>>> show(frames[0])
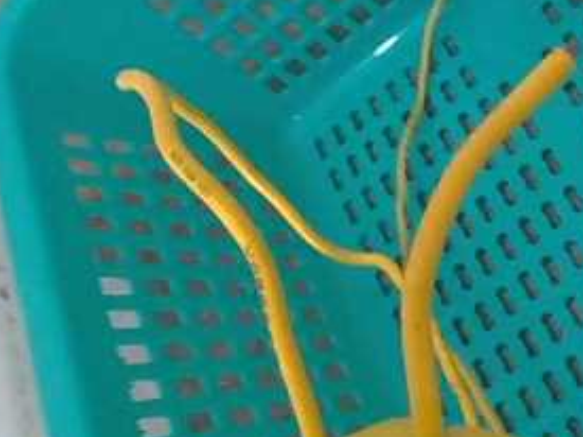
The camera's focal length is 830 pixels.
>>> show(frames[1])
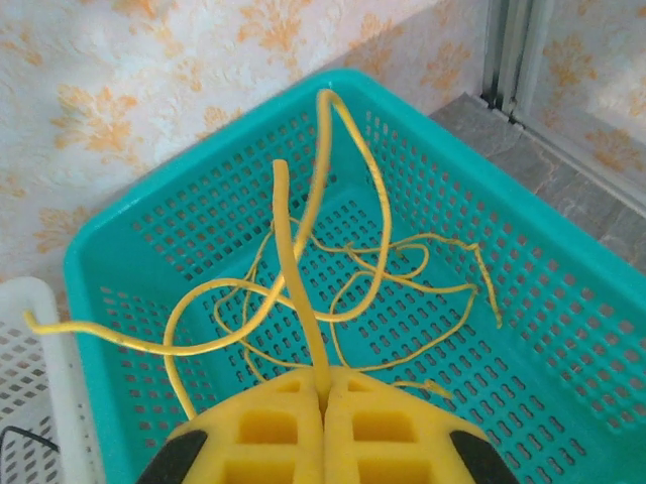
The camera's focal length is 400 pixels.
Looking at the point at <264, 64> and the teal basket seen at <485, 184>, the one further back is the point at <264, 64>.
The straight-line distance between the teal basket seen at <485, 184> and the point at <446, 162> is 1.2 inches.
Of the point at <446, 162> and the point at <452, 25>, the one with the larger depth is the point at <452, 25>.
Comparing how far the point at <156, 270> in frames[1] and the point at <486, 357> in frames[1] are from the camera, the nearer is the point at <486, 357> in frames[1].
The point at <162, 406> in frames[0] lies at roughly 8.9 inches from the camera.
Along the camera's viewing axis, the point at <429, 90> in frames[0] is 11.4 inches out.
